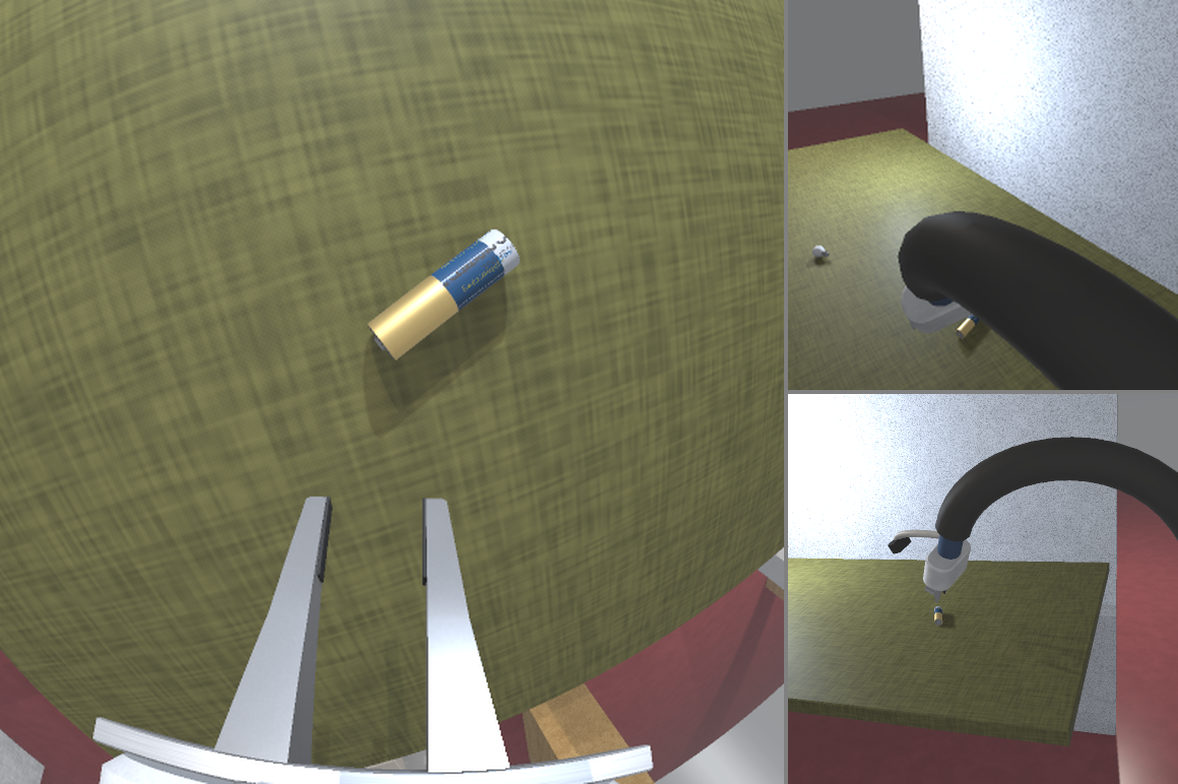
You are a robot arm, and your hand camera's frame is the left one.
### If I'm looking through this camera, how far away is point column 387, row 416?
7.9 inches

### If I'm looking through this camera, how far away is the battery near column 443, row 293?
6.7 inches

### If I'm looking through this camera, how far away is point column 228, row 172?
6.2 inches

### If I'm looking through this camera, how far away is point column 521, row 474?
8.9 inches

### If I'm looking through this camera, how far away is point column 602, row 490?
9.6 inches

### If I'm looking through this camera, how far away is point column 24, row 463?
6.7 inches

